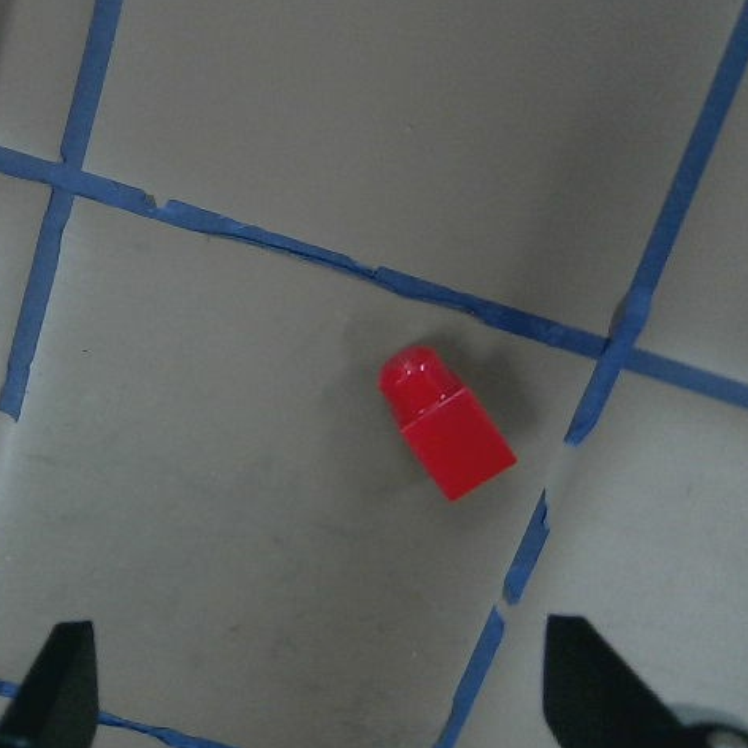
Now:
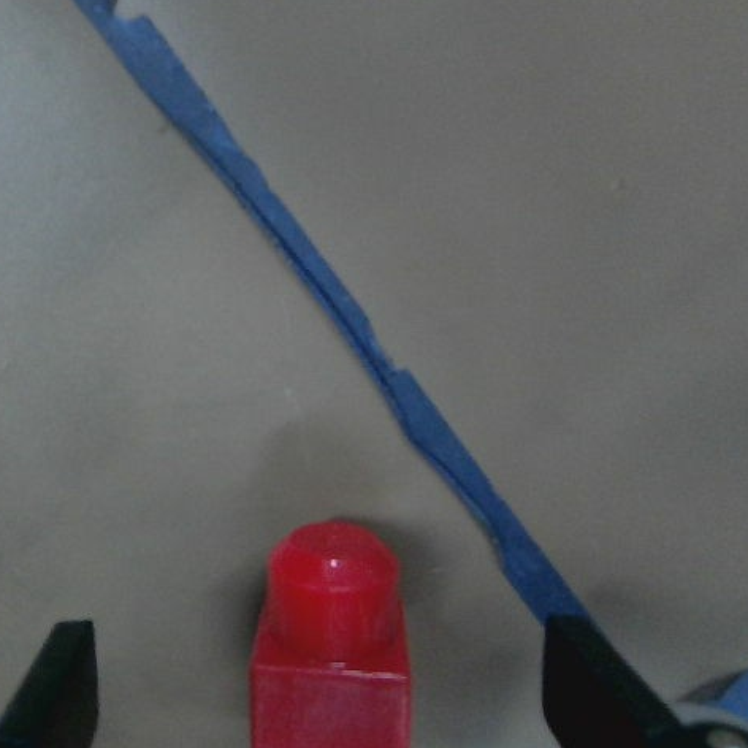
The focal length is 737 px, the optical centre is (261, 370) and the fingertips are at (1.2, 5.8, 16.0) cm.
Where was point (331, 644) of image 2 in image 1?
[426, 399]
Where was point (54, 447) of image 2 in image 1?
[252, 412]
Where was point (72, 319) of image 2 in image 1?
[223, 348]
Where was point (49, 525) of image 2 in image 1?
[272, 450]
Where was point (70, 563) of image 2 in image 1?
[294, 463]
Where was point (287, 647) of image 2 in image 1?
[409, 413]
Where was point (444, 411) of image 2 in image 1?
[409, 272]
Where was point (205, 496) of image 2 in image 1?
[333, 384]
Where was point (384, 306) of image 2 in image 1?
[350, 246]
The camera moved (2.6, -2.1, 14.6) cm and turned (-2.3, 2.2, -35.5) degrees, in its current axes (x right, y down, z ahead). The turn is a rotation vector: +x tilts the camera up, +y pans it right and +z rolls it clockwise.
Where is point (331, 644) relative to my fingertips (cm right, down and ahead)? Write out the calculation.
Match in image 1: (426, 399)
Lens distortion: small
Corrected for the turn = (426, 399) rotated by (2.3, -2.2, 35.5) degrees = (360, 452)
Parallax in y = 452 - 644 = -192 px
Pixels from centre = 452 - 370 = 82 px
Depth = (focal length * move down - pixels from centre * move ahead) / parallax = (737 * (-2.1) - 82 * 14.6) / (-192) = (-1547.7 - 1197.2) / (-192) = -2744.9 / (-192) = 14.3 cm
Right of the camera = (x - centre x) * depth / focal length = (331 - 261) * 14.3 / 737 = 1.4 cm
Down from the camera = (y - centre y) * depth / focal length = (644 - 370) * 14.3 / 737 = 5.3 cm
Offset = (right, down, depth) - fingertips = (1.4, 5.3, 14.3) - (1.2, 5.8, 16.0) = (0.2, -0.5, -1.7) cm
Would the fingertips close on that exact spot? yes
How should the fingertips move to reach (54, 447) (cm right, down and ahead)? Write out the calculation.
Match in image 1: (252, 412)
Lens distortion: small
Corrected for the turn = (252, 412) rotated by (2.3, -2.2, 35.5) degrees = (212, 363)
Parallax in x = 212 - 54 = 158 px
Pixels from centre = 212 - 261 = -49 px
Depth = (focal length * move right - pixels from centre * move ahead) / parallax = (737 * 2.6 - (-49) * 14.6) / 158 = (1916.2 - (-715.4)) / 158 = 2631.6 / 158 = 16.7 cm
Right of the camera = (x - centre x) * depth / focal length = (54 - 261) * 16.7 / 737 = -4.7 cm
Down from the camera = (y - centre y) * depth / focal length = (447 - 370) * 16.7 / 737 = 1.7 cm
Offset = (right, down, depth) - fingertips = (-4.7, 1.7, 16.7) - (1.2, 5.8, 16.0) = (-5.9, -4.1, 0.7) cm
Would the fingertips close on that exact spot? no
